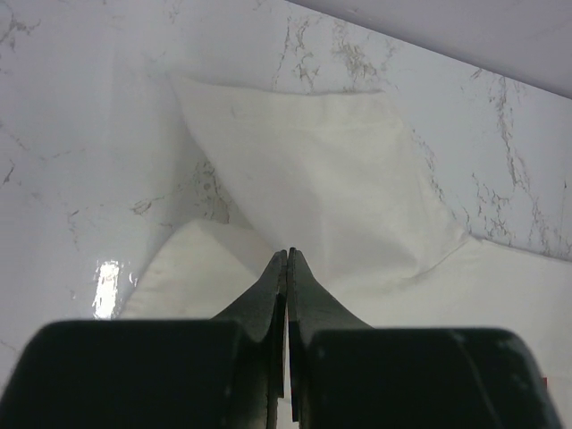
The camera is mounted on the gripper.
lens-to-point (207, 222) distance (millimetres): 234
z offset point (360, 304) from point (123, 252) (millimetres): 58
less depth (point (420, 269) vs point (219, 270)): point (219, 270)
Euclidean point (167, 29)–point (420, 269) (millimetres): 260
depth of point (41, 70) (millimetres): 199
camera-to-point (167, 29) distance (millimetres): 223
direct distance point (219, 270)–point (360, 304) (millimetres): 114
